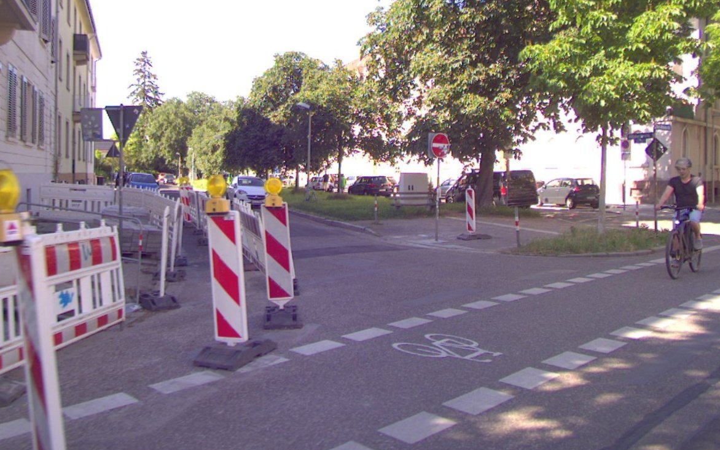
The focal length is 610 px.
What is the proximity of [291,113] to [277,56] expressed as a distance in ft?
25.8

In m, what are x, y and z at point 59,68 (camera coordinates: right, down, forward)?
(-13.56, -6.76, 25.66)

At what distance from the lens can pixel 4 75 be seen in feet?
42.2

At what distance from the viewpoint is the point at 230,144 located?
156 feet

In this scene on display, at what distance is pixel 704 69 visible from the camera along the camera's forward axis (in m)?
28.9

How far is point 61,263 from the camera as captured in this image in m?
5.17

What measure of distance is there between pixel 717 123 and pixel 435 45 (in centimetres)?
2053

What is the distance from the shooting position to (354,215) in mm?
20532

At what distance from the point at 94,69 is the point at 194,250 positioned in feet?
137

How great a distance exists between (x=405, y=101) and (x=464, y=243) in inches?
510

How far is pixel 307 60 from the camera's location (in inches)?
1535

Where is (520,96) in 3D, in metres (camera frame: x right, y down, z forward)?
(5.47, -4.28, 21.62)

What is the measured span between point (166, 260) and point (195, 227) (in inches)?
343

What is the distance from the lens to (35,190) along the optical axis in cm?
1745

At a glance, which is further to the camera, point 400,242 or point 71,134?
point 71,134

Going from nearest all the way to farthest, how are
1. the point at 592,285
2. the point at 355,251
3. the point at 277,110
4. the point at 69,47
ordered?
the point at 592,285 < the point at 355,251 < the point at 69,47 < the point at 277,110

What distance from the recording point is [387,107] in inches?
1069

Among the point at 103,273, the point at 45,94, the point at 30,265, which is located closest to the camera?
the point at 30,265

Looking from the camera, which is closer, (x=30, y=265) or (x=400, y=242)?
(x=30, y=265)

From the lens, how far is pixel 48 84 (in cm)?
2007

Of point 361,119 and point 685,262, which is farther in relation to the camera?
point 361,119

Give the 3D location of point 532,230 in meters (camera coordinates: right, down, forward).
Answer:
(4.55, 0.12, 17.13)

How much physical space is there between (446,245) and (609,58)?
5.13 metres
